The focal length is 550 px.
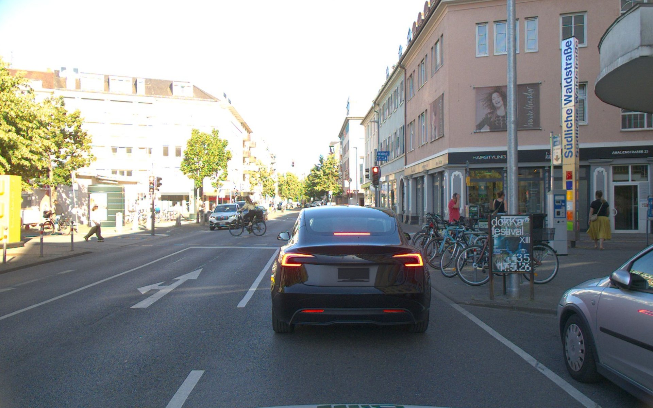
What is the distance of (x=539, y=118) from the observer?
85.6 ft

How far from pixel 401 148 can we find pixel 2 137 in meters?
28.7

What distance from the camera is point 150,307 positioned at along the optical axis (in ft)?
26.1

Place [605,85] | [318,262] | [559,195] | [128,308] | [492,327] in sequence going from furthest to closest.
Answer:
[559,195]
[605,85]
[128,308]
[492,327]
[318,262]

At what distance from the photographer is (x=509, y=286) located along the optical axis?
9.59 metres

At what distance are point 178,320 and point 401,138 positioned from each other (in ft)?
119

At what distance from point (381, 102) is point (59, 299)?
46.3m

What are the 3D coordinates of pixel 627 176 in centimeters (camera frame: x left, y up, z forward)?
(-1360, 104, 2528)

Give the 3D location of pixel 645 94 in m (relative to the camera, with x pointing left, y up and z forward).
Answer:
(-6.96, 2.25, 12.20)

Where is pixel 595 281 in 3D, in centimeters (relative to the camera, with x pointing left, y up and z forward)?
(-232, -68, 482)

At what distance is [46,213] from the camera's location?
34.2 meters

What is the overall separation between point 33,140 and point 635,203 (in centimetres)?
2692

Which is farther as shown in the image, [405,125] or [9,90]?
[405,125]

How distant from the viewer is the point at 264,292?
30.8ft

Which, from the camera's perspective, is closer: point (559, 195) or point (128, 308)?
point (128, 308)

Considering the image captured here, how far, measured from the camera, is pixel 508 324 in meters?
6.90

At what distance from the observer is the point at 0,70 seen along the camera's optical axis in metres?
20.4

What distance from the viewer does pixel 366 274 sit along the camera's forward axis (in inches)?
225

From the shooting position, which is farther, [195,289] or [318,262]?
[195,289]

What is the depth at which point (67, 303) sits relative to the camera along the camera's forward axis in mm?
8706

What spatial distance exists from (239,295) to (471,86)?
21.0 meters

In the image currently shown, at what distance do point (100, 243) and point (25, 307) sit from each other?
1566cm

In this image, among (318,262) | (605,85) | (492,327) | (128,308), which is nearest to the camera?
(318,262)
